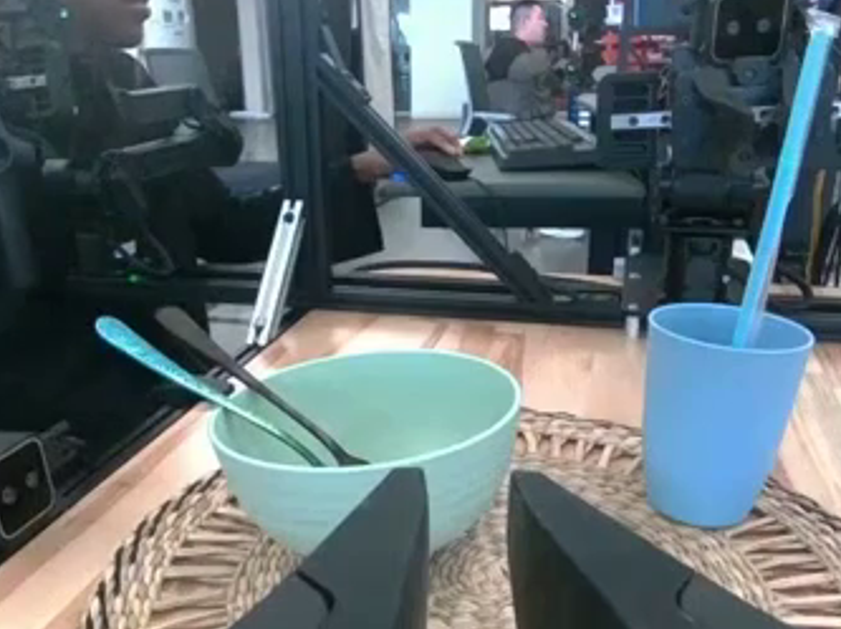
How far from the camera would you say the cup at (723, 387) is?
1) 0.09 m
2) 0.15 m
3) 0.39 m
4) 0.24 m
3) 0.39 m
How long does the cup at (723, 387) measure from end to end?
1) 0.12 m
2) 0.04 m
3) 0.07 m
1) 0.12 m
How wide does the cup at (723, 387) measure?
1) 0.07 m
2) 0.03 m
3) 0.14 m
1) 0.07 m
